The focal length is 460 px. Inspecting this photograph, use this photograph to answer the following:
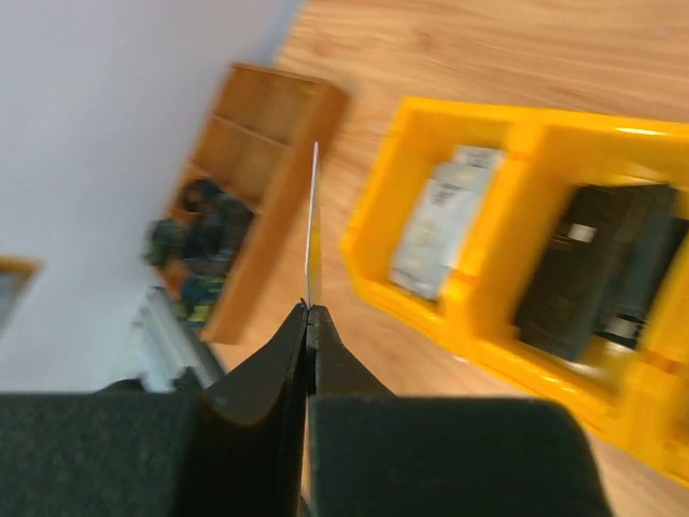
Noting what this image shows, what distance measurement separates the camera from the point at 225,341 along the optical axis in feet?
1.915

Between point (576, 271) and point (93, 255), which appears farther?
point (93, 255)

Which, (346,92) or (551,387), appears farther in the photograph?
(346,92)

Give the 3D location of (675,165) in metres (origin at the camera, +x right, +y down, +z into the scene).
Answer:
(0.196, -0.055, 0.277)

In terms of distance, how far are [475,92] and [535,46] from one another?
0.062 meters

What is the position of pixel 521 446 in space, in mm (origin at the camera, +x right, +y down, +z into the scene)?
(12, 13, 32)

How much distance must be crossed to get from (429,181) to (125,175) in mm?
497

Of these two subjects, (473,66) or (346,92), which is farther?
(346,92)

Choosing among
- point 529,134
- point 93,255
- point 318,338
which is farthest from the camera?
point 93,255

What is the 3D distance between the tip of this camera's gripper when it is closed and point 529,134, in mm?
228

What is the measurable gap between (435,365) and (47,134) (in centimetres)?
58.8

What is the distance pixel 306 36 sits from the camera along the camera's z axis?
0.668 metres

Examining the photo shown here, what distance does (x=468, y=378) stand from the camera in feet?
1.238

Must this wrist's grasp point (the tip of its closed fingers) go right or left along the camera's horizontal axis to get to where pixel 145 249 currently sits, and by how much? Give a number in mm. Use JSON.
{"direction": "left", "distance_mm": 293}

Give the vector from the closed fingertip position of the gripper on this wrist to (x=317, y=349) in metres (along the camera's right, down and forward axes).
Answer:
(0.004, 0.002, -0.046)

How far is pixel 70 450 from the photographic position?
1.22 inches

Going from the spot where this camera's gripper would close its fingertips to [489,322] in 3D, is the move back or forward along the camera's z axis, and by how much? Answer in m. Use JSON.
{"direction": "forward", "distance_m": 0.188}

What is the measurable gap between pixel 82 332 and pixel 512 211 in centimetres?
73.5

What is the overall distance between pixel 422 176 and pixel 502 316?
0.146 meters

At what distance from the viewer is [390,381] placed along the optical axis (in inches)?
16.85

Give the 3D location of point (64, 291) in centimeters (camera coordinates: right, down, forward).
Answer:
(-44.5, 5.2, 71.9)

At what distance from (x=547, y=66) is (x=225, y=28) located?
489 millimetres

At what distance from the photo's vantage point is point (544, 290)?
335 millimetres

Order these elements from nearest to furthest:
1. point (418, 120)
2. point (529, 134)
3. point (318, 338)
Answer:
1. point (318, 338)
2. point (529, 134)
3. point (418, 120)

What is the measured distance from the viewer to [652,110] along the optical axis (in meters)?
0.334

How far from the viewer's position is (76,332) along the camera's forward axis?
0.761 meters

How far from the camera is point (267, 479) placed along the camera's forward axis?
0.184 feet
